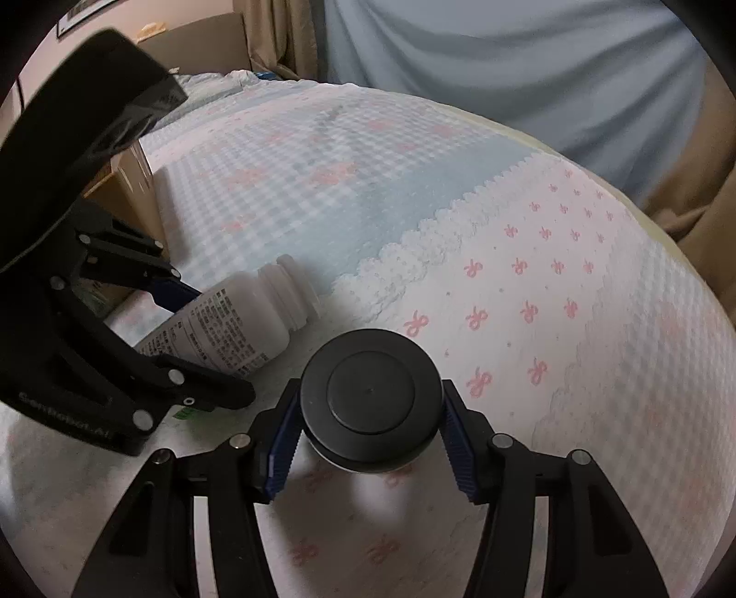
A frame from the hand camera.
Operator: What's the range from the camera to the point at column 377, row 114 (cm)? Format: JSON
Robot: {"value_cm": 34}
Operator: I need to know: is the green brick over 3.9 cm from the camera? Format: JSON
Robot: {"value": null}
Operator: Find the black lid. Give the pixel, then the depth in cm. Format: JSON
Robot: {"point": [370, 398], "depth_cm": 9}
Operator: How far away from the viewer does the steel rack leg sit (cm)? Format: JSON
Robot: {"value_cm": null}
